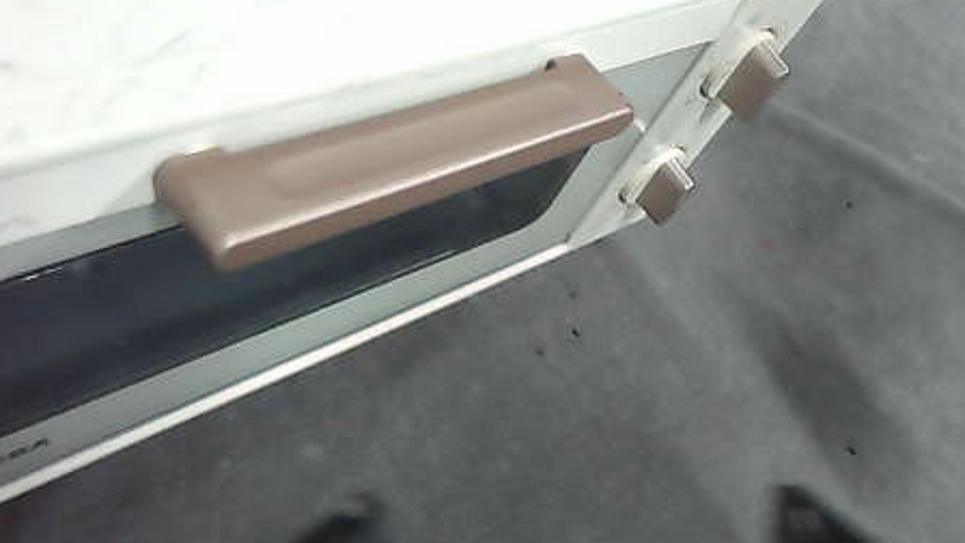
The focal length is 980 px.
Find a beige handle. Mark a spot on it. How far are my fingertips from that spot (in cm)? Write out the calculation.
Where the fingertips would meet: at (588, 518), depth ≈ 12.3 cm
Beige handle: at (255, 205), depth ≈ 22.2 cm
Ahead = object depth - fingertip depth = 22.2 - 12.3 = 9.9 cm
Right of the fingertips ≈ -7.5 cm
Down from the fingertips ≈ -4.7 cm
Straight-line distance = √(ahead² + right² + down²) = √(9.9² + (-7.5)² + (-4.7)²) = 13.3 cm
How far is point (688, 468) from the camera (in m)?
0.474
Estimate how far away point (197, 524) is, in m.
0.360
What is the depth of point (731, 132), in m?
0.641
